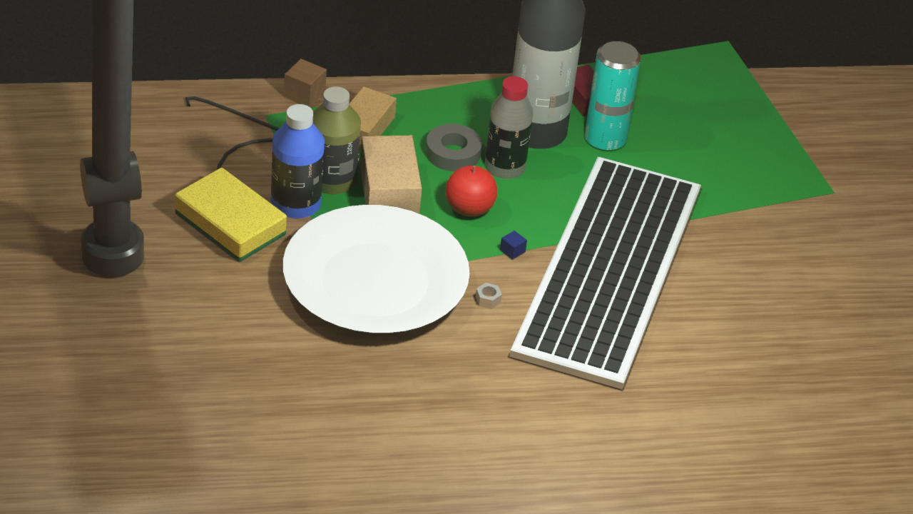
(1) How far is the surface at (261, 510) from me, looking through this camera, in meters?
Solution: 2.32 m.
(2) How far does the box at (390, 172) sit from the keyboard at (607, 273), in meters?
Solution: 0.28 m.
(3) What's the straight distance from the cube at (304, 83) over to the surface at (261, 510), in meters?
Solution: 0.66 m.
